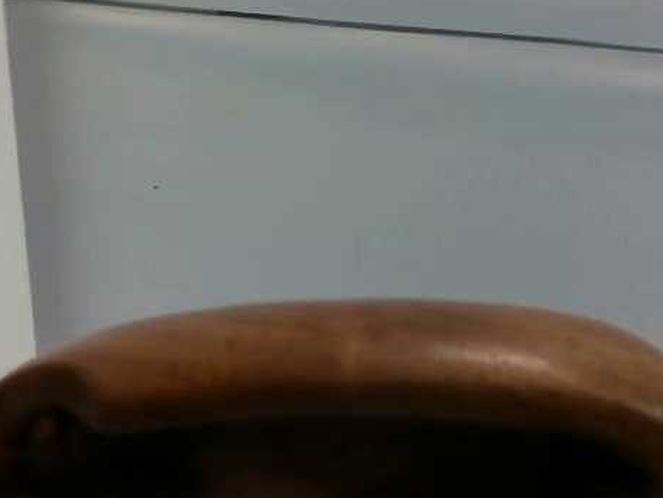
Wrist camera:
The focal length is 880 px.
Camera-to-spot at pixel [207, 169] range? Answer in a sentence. That's 53.8 cm.
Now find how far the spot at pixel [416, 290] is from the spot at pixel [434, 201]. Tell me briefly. About 5.7 cm, straight-line.
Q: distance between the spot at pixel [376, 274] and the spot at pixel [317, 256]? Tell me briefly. roughly 3.8 cm
